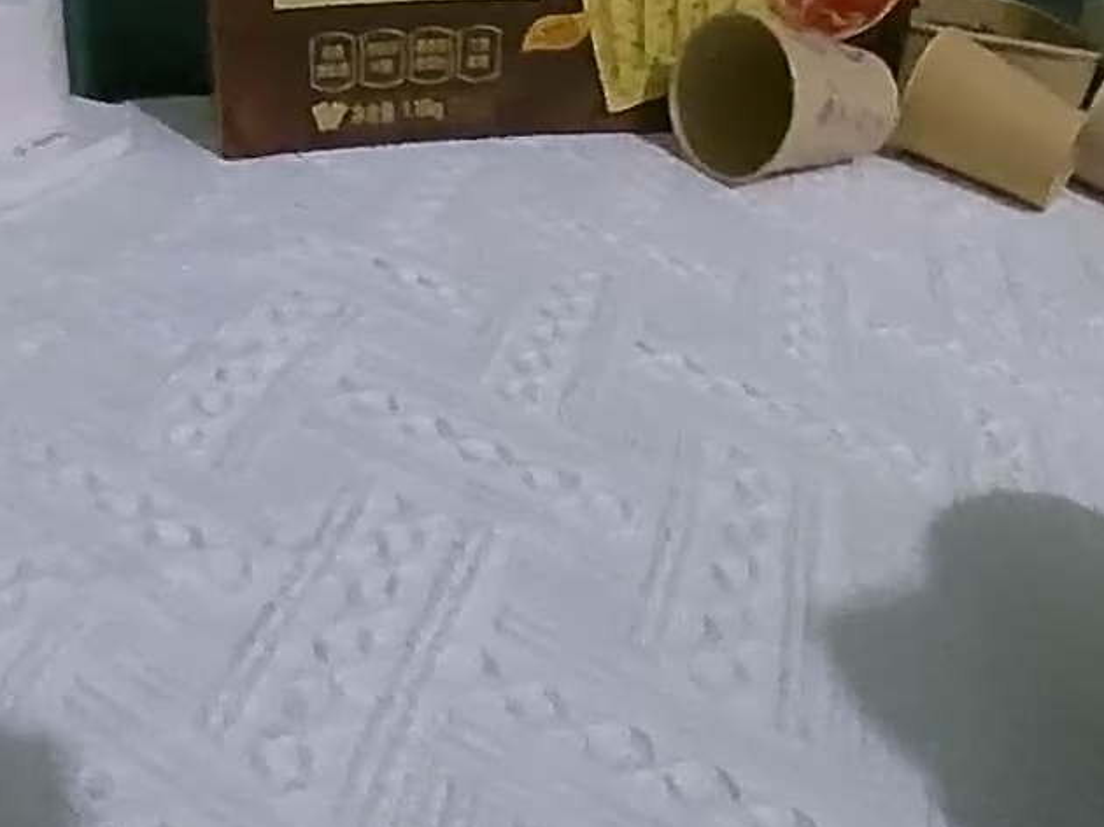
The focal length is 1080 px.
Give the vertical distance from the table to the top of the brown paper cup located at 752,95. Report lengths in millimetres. 64
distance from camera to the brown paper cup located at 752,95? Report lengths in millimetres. 429
